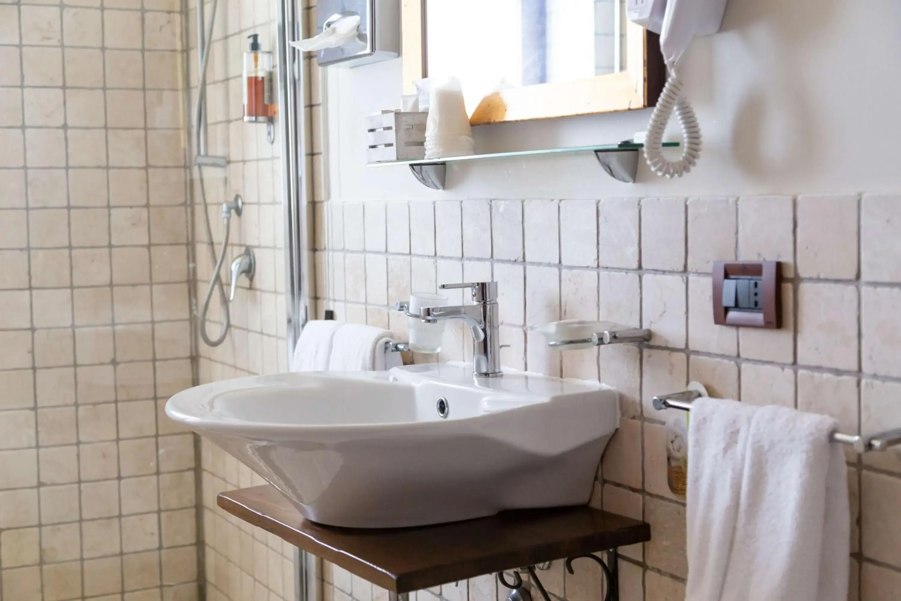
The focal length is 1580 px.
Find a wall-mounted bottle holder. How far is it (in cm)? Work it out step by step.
Position in the image: (259, 87)
Endpoints: (253, 33), (270, 143)
Apparent span = √((270 - 253)² + (143 - 33)²) = 111 px
Physical span ≈ 21.4 cm
Distance from the camera = focal length × physical span / apparent span = 1580 × 21.4 / 111 = 304.6 cm
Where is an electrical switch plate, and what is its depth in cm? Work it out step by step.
Position in the image: (747, 294)
Endpoints: (713, 274), (781, 313)
Apparent span = √((781 - 713)² + (313 - 274)²) = 78 px
Physical span ≈ 10.1 cm
Distance from the camera = focal length × physical span / apparent span = 1580 × 10.1 / 78 = 204.6 cm
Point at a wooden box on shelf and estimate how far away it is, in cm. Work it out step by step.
Position in the image: (395, 136)
Endpoints: (366, 142), (424, 130)
Apparent span = √((424 - 366)² + (142 - 130)²) = 59 px
Physical span ≈ 9.6 cm
Distance from the camera = focal length × physical span / apparent span = 1580 × 9.6 / 59 = 257.1 cm
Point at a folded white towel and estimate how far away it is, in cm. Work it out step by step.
Position in the image: (362, 349)
Endpoints: (332, 347), (399, 353)
Apparent span = √((399 - 332)² + (353 - 347)²) = 67 px
Physical span ≈ 11.5 cm
Distance from the camera = focal length × physical span / apparent span = 1580 × 11.5 / 67 = 271.2 cm
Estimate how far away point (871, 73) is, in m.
1.900
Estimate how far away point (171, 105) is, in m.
3.084
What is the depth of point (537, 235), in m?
2.345
